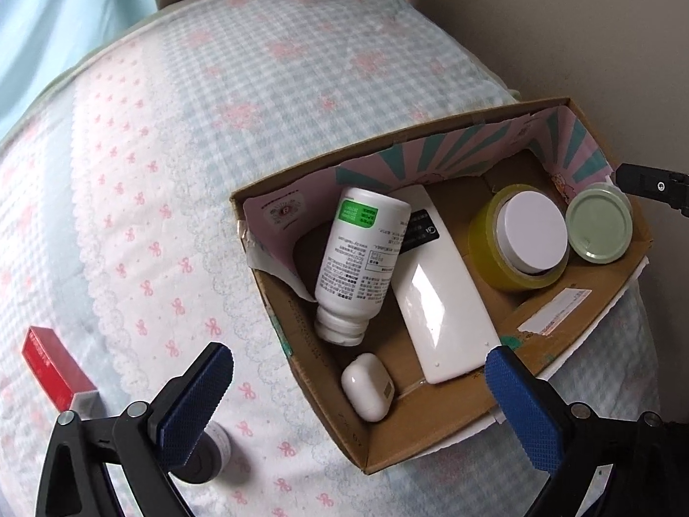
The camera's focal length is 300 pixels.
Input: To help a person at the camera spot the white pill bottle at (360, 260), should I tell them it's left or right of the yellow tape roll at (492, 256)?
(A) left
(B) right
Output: (A)
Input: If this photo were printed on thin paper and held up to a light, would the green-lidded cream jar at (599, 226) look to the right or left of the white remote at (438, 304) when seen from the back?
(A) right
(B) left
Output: (B)
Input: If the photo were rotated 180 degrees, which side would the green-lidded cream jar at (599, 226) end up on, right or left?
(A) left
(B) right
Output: (A)
